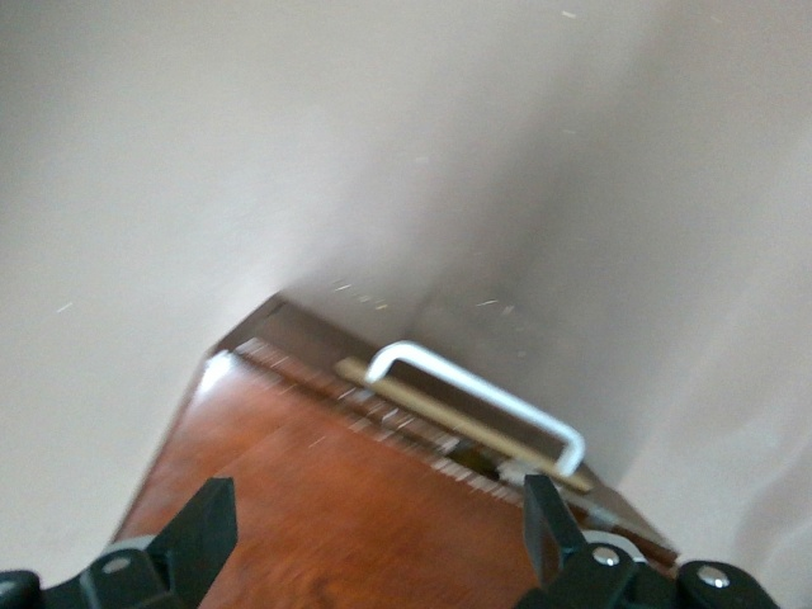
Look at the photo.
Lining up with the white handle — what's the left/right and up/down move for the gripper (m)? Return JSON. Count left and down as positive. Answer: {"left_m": -0.012, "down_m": -0.017}
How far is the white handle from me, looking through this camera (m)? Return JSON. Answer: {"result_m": 0.334}
